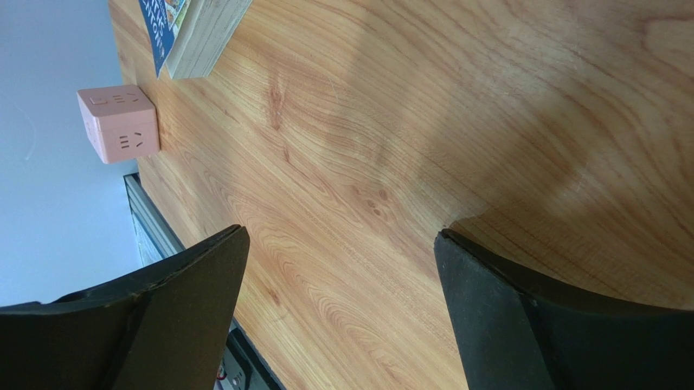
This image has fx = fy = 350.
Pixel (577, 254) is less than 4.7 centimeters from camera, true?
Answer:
Nope.
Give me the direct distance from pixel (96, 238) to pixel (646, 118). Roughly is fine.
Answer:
77 centimeters.
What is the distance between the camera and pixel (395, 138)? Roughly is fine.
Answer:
15 centimeters.
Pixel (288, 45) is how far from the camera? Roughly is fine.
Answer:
19 centimeters.
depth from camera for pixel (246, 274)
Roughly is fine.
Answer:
33 centimeters.
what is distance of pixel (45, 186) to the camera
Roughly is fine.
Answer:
53 centimeters.
